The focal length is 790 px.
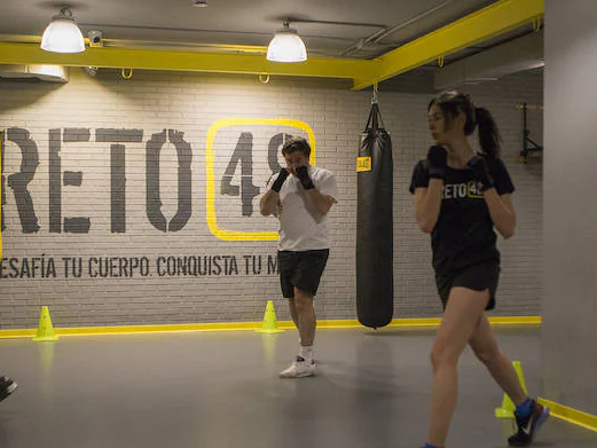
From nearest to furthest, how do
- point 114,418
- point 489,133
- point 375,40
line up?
point 489,133 → point 114,418 → point 375,40

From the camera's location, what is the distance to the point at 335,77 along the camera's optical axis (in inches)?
360

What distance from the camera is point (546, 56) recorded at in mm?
5113

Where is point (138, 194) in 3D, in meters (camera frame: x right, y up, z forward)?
(-1.83, 0.34, 9.06)

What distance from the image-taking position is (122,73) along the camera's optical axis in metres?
9.02

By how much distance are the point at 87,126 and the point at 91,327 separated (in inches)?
88.9

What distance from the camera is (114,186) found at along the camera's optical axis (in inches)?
354

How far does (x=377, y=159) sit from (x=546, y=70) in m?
2.84

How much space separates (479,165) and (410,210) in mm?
6432

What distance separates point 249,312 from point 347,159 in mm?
2198

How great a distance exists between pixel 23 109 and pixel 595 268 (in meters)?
6.56

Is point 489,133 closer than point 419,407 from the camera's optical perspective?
Yes

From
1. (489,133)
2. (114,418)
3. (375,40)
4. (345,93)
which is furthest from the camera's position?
(345,93)

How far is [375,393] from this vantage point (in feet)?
17.9

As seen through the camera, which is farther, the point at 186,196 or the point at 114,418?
the point at 186,196

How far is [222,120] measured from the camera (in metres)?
9.33

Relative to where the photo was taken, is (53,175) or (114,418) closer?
(114,418)

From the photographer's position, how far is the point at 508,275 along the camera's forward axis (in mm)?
9963

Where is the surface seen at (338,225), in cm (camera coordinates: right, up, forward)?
(48, -2, 954)

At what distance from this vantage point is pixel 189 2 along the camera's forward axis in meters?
6.73

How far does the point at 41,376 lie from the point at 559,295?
393 cm

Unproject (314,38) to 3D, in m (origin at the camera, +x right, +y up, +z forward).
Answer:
(0.16, 1.87, 8.07)

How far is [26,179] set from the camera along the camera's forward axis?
28.8ft
